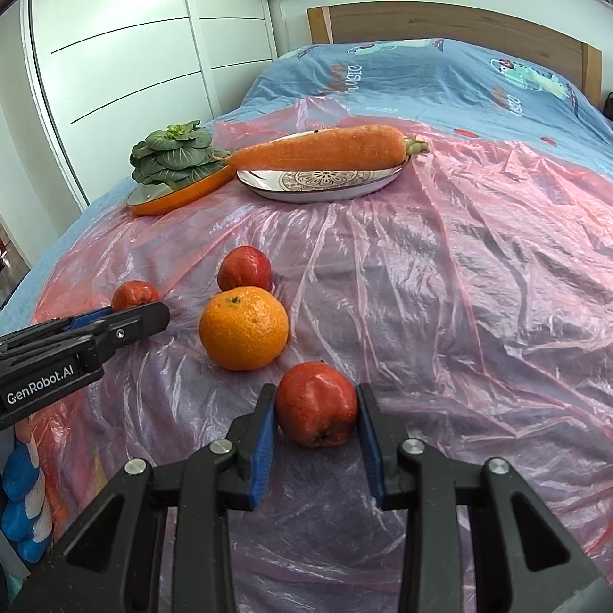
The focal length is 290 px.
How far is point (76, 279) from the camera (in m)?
0.22
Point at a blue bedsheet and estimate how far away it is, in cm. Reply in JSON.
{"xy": [464, 90], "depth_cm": 57.0}
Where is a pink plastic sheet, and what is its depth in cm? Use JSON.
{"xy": [511, 305], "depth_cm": 12.7}
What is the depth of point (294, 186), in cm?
24.9
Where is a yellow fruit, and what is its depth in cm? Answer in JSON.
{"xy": [244, 322], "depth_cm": 12.9}
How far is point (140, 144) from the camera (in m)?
0.29
